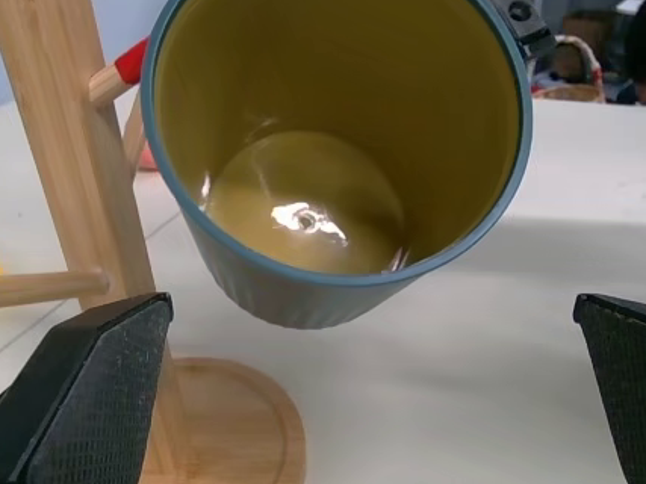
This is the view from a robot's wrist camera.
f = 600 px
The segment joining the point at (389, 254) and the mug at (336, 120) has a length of 45 mm.
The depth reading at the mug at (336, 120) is 186 mm.
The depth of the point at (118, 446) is 77 mm.
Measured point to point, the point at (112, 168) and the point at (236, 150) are 42 mm apart.
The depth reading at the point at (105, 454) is 72 mm.
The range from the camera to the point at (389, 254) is 186 mm.
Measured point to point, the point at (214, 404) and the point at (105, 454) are 216 mm apart.
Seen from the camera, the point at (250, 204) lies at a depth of 183 mm.
